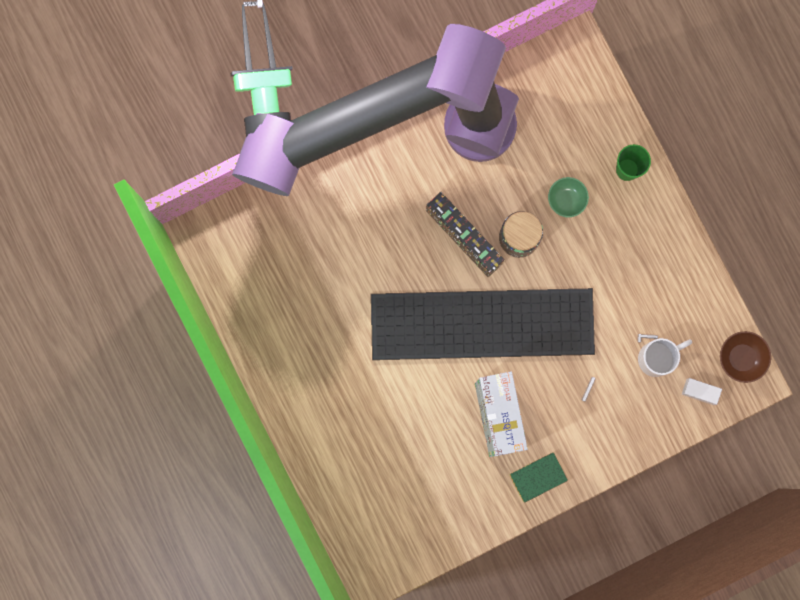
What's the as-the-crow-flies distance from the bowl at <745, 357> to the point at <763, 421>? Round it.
2 feet
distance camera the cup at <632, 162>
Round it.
12 feet
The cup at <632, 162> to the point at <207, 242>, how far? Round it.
3 feet
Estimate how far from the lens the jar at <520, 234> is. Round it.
12 feet
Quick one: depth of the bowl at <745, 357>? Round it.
12 feet
